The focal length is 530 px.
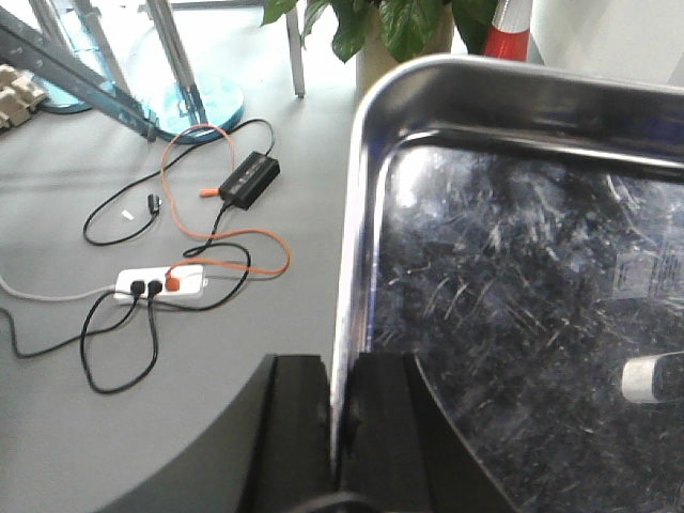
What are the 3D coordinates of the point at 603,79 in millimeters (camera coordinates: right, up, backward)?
(95, 53, -183)

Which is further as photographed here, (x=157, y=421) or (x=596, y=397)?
(x=157, y=421)

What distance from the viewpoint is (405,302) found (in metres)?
0.18

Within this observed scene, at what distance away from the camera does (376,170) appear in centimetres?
20.1

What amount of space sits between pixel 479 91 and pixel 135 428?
3.885 feet

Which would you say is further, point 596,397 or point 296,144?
point 296,144

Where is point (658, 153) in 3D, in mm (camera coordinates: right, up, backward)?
(127, 31, -204)

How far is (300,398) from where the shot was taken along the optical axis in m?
0.10

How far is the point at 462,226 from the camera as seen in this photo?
191 millimetres

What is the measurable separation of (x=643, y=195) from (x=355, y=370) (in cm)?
15.4

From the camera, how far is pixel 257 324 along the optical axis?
4.122 feet

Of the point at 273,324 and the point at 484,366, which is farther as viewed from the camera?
the point at 273,324

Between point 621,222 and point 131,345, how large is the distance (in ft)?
4.06

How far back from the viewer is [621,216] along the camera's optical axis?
193 millimetres

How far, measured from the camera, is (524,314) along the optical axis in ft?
0.56

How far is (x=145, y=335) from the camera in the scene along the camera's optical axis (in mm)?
1266

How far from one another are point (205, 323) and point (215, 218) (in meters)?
0.34

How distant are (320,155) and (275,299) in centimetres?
61.3

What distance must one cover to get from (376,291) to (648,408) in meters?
0.09

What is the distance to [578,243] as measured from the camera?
18.3 centimetres

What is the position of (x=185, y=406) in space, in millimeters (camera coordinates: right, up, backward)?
(-320, -388, -1183)

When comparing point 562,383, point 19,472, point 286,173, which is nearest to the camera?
point 562,383

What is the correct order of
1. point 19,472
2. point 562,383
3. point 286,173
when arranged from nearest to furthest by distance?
point 562,383
point 19,472
point 286,173
